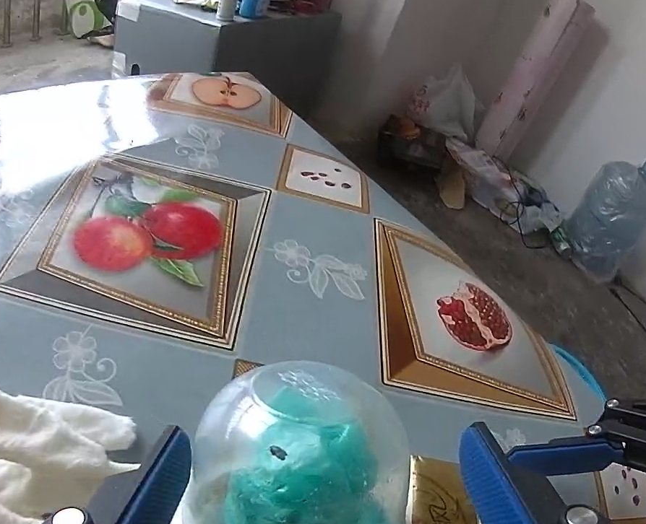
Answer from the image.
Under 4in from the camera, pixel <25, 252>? No
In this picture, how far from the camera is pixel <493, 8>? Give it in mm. Roughly 1454mm.
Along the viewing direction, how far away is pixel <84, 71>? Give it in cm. Estimated at 143cm.
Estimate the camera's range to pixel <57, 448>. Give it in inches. It's 5in away.
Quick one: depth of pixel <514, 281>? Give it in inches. It's roughly 46in from the lens.
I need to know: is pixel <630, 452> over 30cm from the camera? No
